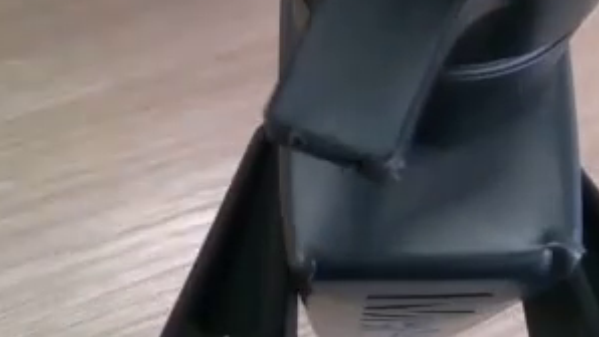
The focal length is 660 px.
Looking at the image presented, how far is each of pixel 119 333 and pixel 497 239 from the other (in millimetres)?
157

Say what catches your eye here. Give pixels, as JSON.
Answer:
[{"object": "dark pack", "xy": [435, 69]}, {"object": "white label", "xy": [403, 307]}]

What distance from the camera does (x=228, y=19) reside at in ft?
0.81

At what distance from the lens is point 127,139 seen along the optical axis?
0.23 m

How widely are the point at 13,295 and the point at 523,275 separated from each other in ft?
0.58

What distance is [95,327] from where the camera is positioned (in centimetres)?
20.4

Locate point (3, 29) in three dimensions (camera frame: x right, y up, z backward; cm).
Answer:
(-10.5, 5.0, -23.8)

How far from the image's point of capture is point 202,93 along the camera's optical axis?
23.5cm

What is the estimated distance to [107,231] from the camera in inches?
8.47

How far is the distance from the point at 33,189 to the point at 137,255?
0.04 m

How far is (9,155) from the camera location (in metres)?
0.22

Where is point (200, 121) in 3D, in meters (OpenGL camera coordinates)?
(-0.034, 0.017, -0.232)

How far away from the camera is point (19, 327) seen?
203 millimetres

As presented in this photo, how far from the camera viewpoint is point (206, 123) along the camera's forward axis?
0.23 m
